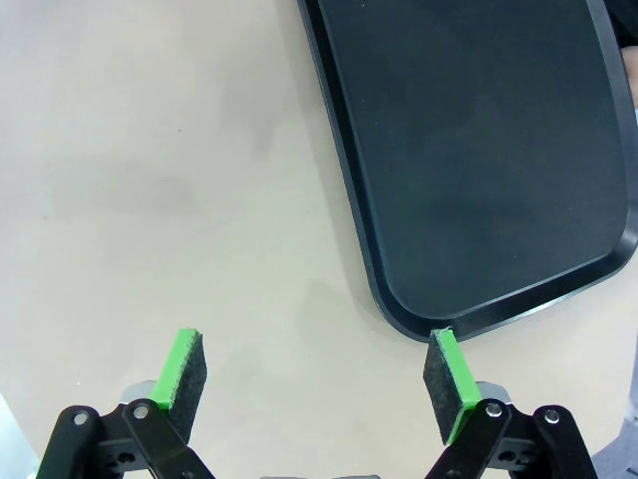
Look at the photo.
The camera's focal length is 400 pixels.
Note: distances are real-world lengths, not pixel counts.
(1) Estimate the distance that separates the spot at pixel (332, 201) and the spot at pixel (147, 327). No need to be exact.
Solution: Straight line: 15 cm.
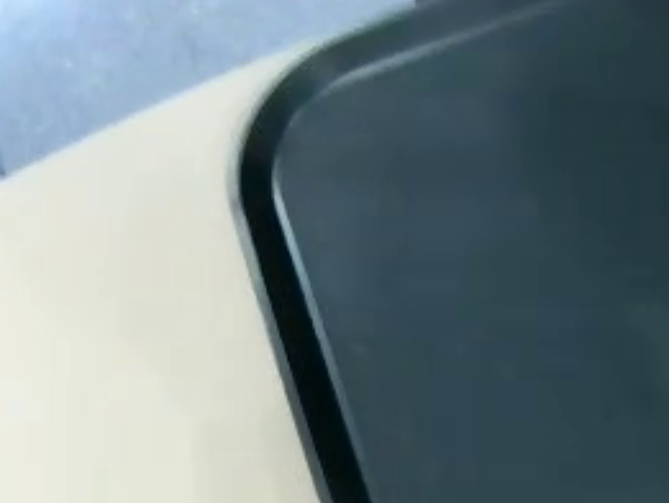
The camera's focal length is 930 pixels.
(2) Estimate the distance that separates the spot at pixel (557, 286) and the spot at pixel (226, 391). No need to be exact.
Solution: Straight line: 12 cm.
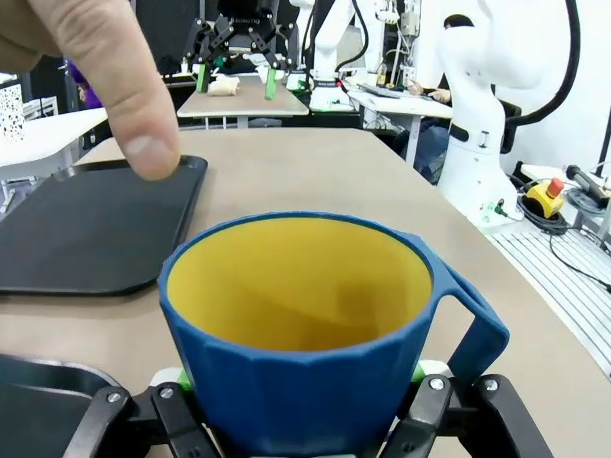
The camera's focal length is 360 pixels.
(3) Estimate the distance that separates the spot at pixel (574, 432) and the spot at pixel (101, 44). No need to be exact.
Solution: Straight line: 30 cm.
